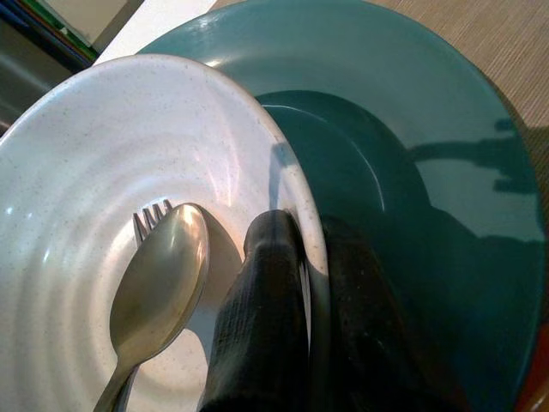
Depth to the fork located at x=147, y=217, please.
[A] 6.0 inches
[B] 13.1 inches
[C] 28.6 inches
[A] 6.0 inches
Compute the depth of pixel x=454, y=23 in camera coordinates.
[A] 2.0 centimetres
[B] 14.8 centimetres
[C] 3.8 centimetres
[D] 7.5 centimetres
[B] 14.8 centimetres
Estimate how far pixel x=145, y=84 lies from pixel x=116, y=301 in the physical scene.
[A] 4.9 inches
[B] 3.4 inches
[B] 3.4 inches
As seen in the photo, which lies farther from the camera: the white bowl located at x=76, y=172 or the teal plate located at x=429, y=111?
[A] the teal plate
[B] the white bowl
[B] the white bowl
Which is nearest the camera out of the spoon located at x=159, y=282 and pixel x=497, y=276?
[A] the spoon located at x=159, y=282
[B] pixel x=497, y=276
[B] pixel x=497, y=276
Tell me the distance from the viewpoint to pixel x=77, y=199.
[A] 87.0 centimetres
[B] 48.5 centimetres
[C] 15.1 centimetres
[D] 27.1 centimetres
[C] 15.1 centimetres
